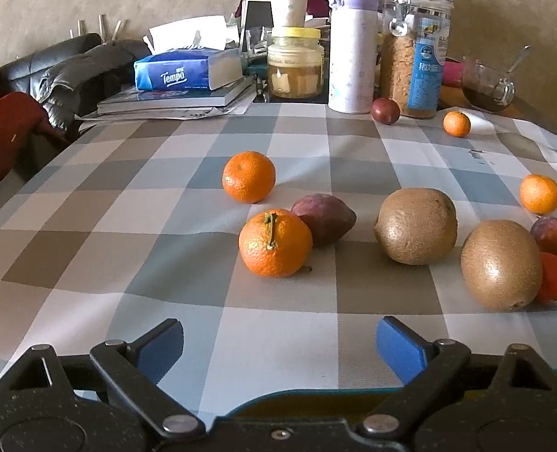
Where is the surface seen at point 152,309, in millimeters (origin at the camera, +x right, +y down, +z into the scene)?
(-74, 48, 185)

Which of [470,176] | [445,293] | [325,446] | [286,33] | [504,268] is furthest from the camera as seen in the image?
[286,33]

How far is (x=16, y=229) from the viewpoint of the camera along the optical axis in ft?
0.837

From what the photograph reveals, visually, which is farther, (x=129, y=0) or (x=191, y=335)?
(x=129, y=0)

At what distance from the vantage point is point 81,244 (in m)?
0.234

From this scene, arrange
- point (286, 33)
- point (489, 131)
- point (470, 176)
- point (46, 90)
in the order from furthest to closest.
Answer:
point (46, 90) > point (286, 33) > point (489, 131) > point (470, 176)

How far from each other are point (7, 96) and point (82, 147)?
213 millimetres

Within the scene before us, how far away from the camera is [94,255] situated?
224 mm

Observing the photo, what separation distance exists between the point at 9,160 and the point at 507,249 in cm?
56.6

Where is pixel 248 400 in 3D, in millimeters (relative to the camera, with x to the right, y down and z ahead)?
(-14, 80, 142)

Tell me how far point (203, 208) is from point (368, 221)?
5.03 inches

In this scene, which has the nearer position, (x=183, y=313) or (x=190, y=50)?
(x=183, y=313)

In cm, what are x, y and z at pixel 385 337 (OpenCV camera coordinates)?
(4.2, 4.4, 12.5)

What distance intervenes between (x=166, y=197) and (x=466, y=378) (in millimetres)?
262

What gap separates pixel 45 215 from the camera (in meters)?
0.269

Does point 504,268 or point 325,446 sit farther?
point 504,268

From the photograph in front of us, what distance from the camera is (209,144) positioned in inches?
14.52

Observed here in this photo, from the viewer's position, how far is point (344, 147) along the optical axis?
14.08 inches

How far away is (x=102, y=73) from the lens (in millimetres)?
675

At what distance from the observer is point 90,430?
0.164 ft

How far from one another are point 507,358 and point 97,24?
196.7 centimetres

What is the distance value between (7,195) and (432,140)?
0.585 metres

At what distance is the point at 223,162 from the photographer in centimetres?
33.3
